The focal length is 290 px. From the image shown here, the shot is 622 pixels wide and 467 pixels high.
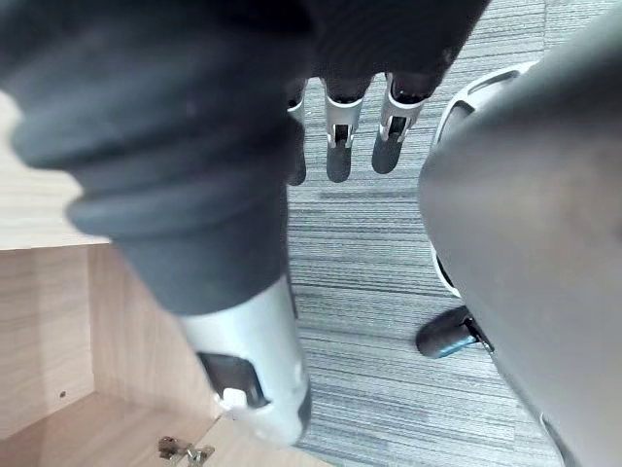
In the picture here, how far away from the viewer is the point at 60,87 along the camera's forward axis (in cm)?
3.6

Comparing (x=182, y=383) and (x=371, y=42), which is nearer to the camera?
(x=371, y=42)

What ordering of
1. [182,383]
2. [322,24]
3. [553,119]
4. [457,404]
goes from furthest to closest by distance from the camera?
[182,383] > [457,404] > [553,119] > [322,24]

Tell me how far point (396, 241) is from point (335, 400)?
36.7 centimetres

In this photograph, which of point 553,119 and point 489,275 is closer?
point 553,119

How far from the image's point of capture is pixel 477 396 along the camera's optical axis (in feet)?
1.828

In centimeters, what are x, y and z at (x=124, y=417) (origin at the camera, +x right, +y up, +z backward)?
(-38.2, -36.9, -62.1)

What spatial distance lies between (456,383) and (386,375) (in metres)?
0.130

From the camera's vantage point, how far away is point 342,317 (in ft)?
2.042

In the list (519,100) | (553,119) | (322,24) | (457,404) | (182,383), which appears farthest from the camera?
(182,383)

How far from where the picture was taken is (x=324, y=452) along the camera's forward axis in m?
0.652

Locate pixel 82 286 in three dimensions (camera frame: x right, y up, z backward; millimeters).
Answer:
(-524, -100, -691)

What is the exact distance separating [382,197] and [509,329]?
46.6 cm

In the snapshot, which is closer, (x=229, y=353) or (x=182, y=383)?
(x=229, y=353)

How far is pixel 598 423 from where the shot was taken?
0.106 m

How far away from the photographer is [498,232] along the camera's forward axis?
130mm

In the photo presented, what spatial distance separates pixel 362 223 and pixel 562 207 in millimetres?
498

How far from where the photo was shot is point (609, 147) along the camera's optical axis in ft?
0.281

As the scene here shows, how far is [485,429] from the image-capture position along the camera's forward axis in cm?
55.6

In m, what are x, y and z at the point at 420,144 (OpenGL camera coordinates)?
(0.219, 0.188, -0.553)

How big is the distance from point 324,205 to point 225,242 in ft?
1.891

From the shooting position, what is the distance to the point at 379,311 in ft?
1.968

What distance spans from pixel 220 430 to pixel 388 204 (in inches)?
22.70
